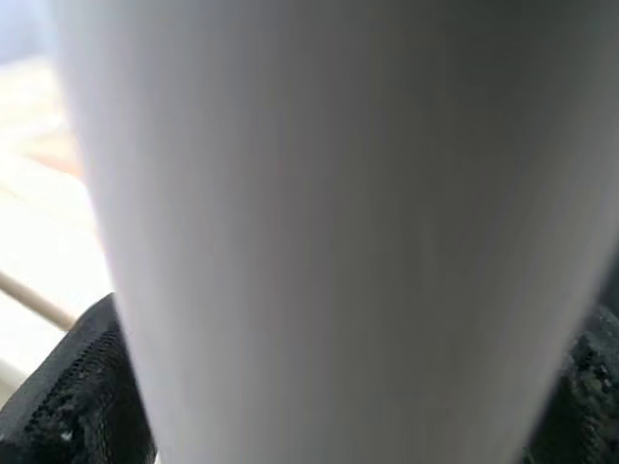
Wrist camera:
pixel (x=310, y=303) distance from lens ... 4.7 cm
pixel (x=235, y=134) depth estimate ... 4.3 cm
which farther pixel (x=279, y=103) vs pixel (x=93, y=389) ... Pixel (x=93, y=389)
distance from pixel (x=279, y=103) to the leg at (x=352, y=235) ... 1.3 cm
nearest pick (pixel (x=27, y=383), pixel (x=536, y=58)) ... Pixel (x=536, y=58)
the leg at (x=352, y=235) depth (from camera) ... 4.2 cm
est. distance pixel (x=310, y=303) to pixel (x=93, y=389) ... 3.4 cm
